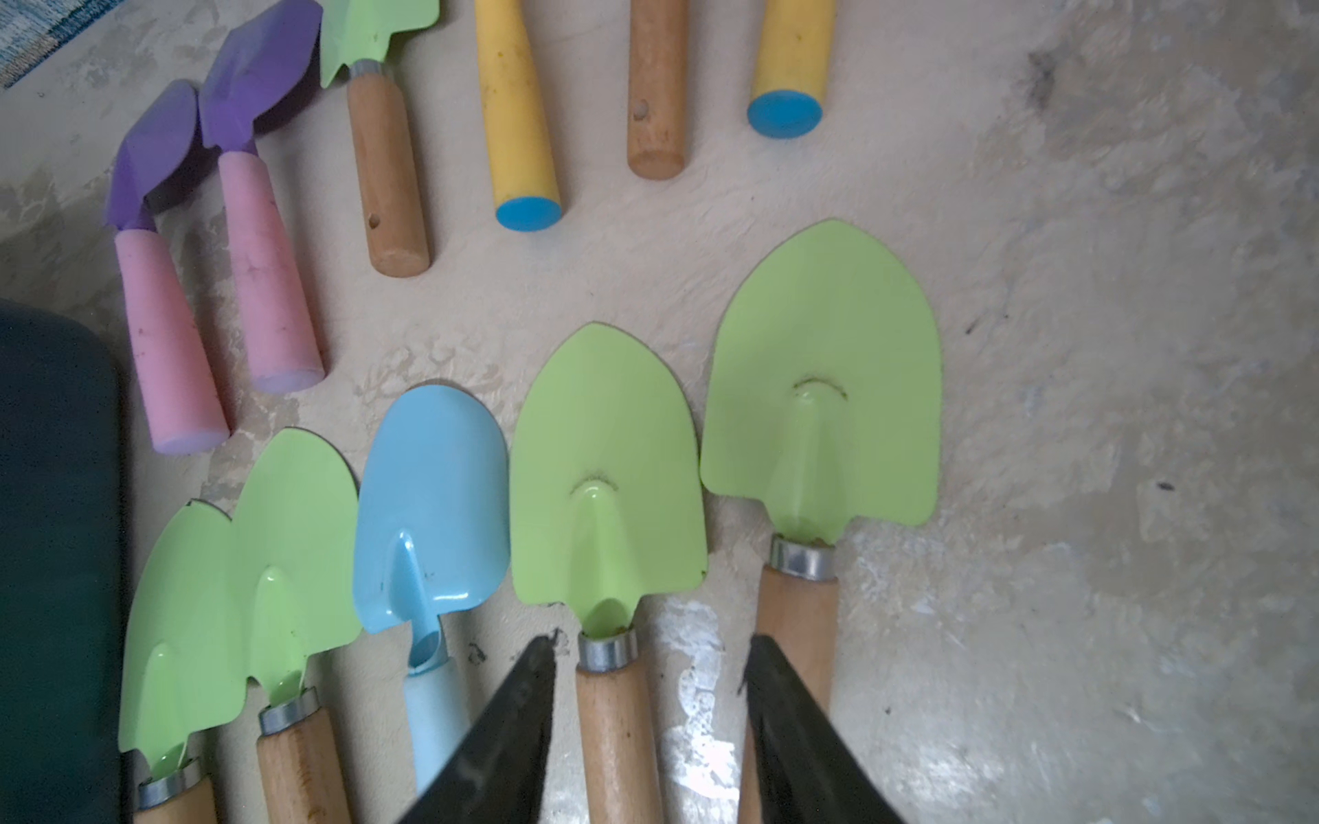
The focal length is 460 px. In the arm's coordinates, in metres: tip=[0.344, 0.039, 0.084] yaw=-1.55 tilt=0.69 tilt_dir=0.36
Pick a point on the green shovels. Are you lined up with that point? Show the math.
Green shovels: at (606, 465)
Where the gripper would land if lowered vertically: (708, 600)
Offset right in the picture ≈ -0.037 m
Offset up in the picture ≈ 0.044 m
Picture right, in the arm's axes = (cos(yaw), sin(yaw)) = (cos(-1.55), sin(-1.55)) = (0.021, -1.000)
Picture up, in the arm's axes = (-sin(yaw), cos(yaw)) = (1.000, 0.021)
Move = offset right × picture right + offset up × picture up = -0.037 × (0.021, -1.000) + 0.044 × (1.000, 0.021) = (0.043, 0.038) m
Target = tip + move = (0.344, 0.039) + (0.043, 0.038) = (0.387, 0.077) m
Length of the move = √(0.043² + 0.038²) = 0.057 m
Lined up (within 0.02 m)? 0.057 ≥ 0.02, so no
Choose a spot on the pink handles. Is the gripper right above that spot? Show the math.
Pink handles: at (262, 286)
Where the gripper would land if lowered vertically: (708, 600)
Offset right in the picture ≈ -0.186 m
Offset up in the picture ≈ 0.114 m
Picture right, in the arm's axes = (cos(yaw), sin(yaw)) = (cos(-1.55), sin(-1.55)) = (0.021, -1.000)
Picture up, in the arm's axes = (-sin(yaw), cos(yaw)) = (1.000, 0.021)
Move = offset right × picture right + offset up × picture up = -0.186 × (0.021, -1.000) + 0.114 × (1.000, 0.021) = (0.110, 0.188) m
Target = tip + move = (0.344, 0.039) + (0.110, 0.188) = (0.454, 0.227) m
Length of the move = √(0.110² + 0.188²) = 0.218 m
Lined up (within 0.02 m)? 0.218 ≥ 0.02, so no
